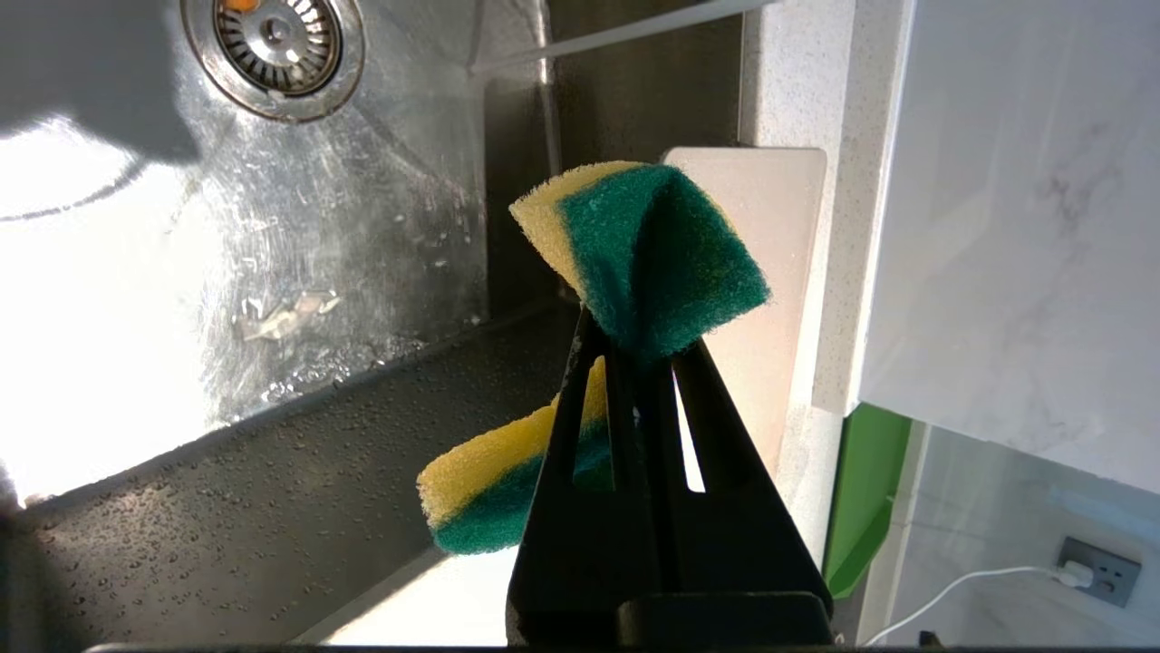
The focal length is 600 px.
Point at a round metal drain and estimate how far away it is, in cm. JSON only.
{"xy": [275, 46], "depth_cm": 40.5}
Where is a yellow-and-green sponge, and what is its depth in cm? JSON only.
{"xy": [682, 279], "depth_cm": 10.5}
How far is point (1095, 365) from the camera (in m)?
0.507
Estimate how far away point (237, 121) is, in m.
0.399
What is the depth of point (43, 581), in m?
0.321
